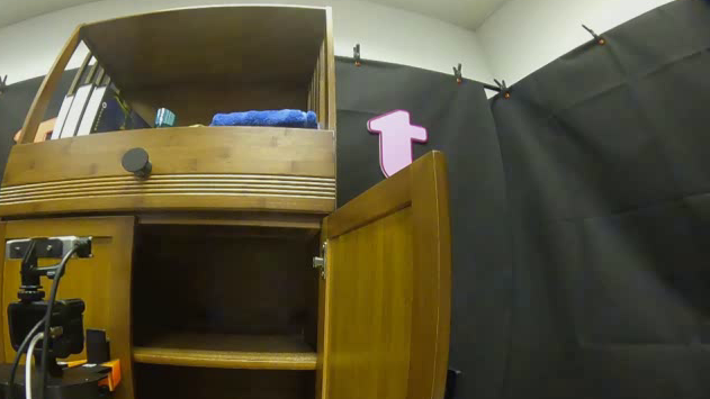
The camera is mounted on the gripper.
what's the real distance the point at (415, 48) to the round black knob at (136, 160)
Around 1372 mm
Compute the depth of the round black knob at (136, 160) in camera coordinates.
Around 438 mm
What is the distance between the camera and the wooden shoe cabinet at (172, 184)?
Around 473 mm
